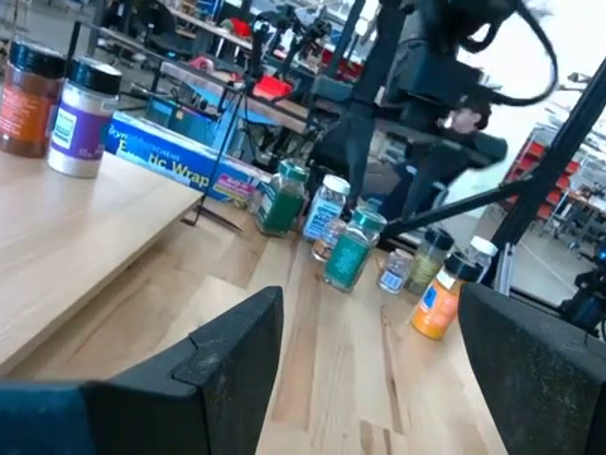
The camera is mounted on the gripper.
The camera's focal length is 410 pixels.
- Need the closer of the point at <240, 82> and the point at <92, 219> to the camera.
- the point at <92, 219>
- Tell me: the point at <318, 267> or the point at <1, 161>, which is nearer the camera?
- the point at <1, 161>
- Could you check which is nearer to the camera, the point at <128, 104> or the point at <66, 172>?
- the point at <66, 172>
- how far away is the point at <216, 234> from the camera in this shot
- around 0.549 m
